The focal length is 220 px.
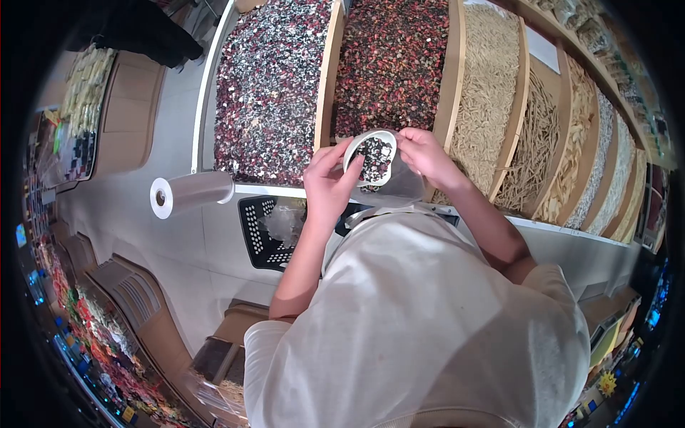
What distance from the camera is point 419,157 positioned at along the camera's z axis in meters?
0.35

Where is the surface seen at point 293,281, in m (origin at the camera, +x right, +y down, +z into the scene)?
(-0.104, 0.105, 0.381)

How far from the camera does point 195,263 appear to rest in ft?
5.09

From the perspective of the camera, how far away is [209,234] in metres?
1.46

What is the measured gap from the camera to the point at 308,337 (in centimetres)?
24.4

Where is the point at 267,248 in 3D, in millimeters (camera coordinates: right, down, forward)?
(-458, 139, 1143)

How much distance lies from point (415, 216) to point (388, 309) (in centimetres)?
17.9

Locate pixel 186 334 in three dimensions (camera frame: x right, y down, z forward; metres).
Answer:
(-1.924, 1.302, 1.767)

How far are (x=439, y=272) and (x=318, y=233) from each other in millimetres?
196

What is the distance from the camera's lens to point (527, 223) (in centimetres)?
57.7

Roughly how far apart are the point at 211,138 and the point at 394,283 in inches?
28.94

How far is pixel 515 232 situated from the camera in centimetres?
32.8

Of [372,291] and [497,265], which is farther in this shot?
[497,265]

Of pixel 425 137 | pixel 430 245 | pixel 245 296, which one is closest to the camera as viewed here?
pixel 430 245

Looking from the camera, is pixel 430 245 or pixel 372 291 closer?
pixel 372 291

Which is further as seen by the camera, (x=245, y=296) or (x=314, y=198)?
(x=245, y=296)

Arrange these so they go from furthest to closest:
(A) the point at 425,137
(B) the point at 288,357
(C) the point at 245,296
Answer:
(C) the point at 245,296 → (A) the point at 425,137 → (B) the point at 288,357

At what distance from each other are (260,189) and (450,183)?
48.9 cm

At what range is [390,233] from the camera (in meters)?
0.34

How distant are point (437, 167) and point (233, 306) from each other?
2.04m

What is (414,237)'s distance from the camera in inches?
12.72

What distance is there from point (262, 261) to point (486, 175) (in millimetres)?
1064

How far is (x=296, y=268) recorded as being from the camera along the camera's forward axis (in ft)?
1.24
